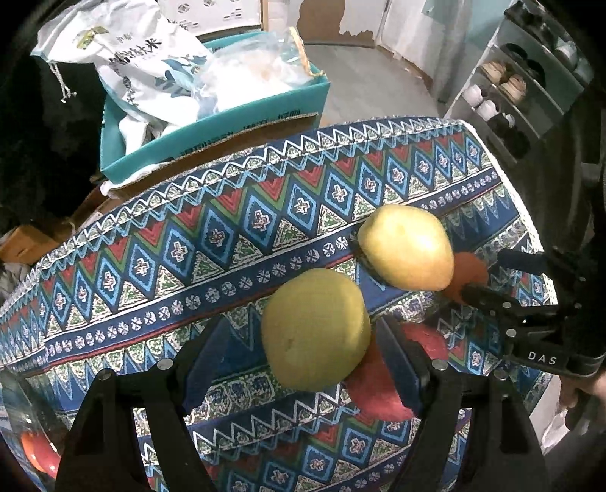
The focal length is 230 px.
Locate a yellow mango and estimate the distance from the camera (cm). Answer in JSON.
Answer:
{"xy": [407, 251], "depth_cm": 14.0}

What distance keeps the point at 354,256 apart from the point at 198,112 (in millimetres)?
297

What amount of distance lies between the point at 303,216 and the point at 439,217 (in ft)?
0.471

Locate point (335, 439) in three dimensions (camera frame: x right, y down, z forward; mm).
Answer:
(27, 147, 142)

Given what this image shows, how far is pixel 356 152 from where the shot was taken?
20.1 centimetres

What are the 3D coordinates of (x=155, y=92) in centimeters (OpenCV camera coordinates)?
(-21.7, -24.1, 22.9)

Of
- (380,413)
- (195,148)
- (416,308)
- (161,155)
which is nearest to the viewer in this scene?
(380,413)

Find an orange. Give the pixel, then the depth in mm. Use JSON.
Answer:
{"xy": [467, 272], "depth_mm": 156}

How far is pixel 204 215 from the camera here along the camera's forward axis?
168 mm

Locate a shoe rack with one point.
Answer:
[523, 86]

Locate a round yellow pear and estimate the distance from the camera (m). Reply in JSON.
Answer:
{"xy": [316, 329], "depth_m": 0.115}

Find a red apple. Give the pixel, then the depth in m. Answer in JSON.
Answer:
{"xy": [379, 381], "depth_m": 0.115}

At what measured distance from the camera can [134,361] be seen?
0.137 meters

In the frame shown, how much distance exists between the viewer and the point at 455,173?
21.9 centimetres

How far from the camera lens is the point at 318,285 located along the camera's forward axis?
130 millimetres

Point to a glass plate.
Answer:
(23,428)

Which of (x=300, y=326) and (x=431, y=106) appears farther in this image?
(x=431, y=106)

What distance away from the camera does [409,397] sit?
66mm

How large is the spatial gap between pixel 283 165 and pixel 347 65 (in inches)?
47.57

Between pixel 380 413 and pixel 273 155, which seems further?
pixel 273 155

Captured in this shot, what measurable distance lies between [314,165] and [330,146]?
0.028 meters

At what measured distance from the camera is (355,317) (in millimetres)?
123

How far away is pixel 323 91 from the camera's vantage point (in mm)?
281
